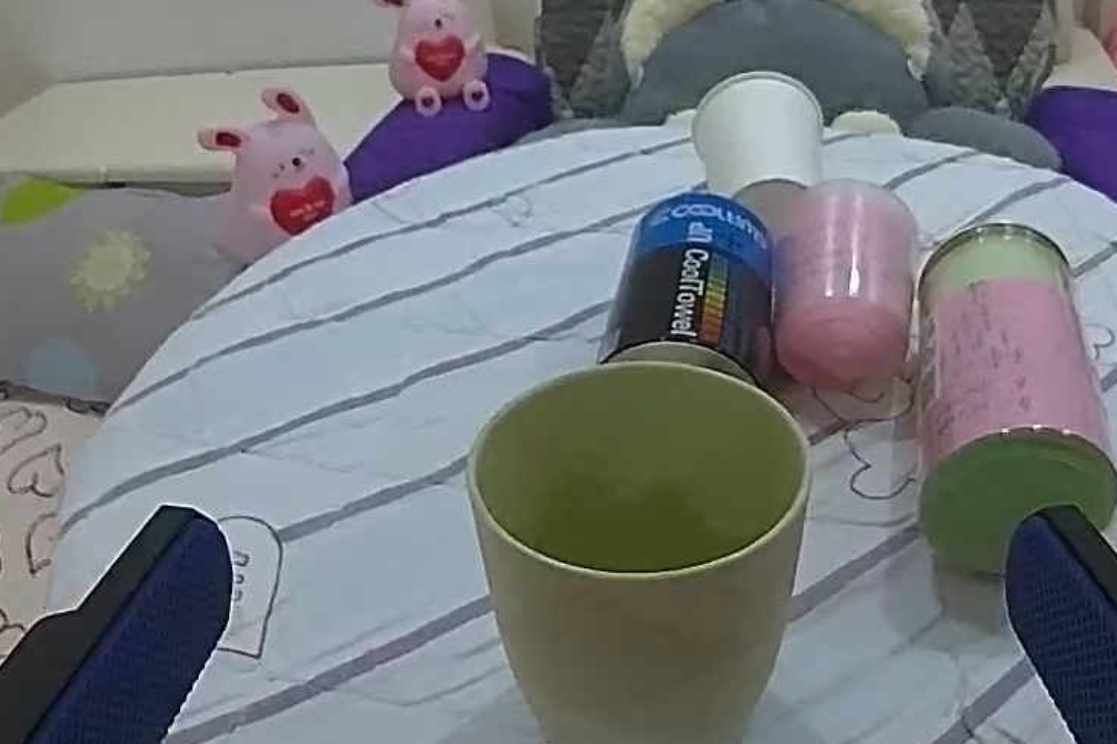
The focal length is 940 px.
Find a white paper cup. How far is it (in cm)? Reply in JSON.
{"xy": [755, 130], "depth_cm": 45.9}
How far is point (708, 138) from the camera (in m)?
0.484
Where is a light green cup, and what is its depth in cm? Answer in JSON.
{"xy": [636, 495], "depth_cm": 24.1}
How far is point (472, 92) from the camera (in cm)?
102.7
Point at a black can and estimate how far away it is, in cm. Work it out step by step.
Location: (696, 268)
Opposite edges: (624, 272), (771, 291)
Size in pixels = √((771 − 624)² + (291 − 272)²) = 148 px
Physical size ≈ 5.6 cm
Distance from the camera = focal length × physical size / size in pixels = 940 × 5.6 / 148 = 35.6 cm
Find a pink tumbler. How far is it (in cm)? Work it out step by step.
Location: (848, 248)
Opposite edges: (775, 282), (913, 285)
Size in pixels = √((913 − 775)² + (285 − 282)²) = 138 px
Physical size ≈ 5.4 cm
Distance from the camera = focal length × physical size / size in pixels = 940 × 5.4 / 138 = 36.8 cm
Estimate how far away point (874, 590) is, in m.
0.277
